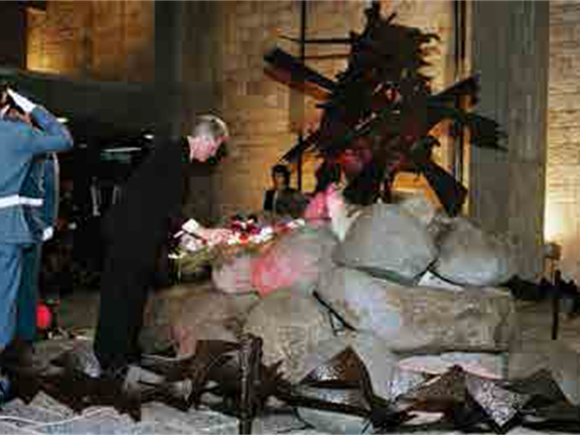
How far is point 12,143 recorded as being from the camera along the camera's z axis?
15.1 feet

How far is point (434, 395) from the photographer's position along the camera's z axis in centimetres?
378

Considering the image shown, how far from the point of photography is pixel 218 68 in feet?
42.6

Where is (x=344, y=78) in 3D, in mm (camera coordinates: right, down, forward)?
(419, -1065, 6570)

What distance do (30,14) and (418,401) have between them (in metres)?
14.5

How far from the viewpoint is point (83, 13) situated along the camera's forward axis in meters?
15.0

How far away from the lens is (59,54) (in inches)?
620

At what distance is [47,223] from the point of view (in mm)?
5297

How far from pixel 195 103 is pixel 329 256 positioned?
8.40m

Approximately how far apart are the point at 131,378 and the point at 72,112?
8140mm

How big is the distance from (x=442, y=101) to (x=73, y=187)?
7276 millimetres

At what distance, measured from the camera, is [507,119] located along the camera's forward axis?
407 inches

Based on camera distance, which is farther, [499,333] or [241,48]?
[241,48]

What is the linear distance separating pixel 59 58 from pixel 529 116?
894 centimetres

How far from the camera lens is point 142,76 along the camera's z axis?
13.6 m

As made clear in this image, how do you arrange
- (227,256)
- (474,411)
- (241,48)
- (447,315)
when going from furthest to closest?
(241,48) → (227,256) → (447,315) → (474,411)

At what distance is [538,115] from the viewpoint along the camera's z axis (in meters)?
11.0

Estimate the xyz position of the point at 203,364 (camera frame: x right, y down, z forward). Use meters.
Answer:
(-0.41, 0.71, 4.10)

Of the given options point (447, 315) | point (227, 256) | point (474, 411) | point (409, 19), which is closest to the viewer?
point (474, 411)

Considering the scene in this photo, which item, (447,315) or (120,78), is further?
(120,78)

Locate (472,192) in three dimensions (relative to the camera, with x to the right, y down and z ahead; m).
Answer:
(2.10, -0.28, 9.85)

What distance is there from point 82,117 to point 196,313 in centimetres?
736

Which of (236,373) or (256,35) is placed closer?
(236,373)
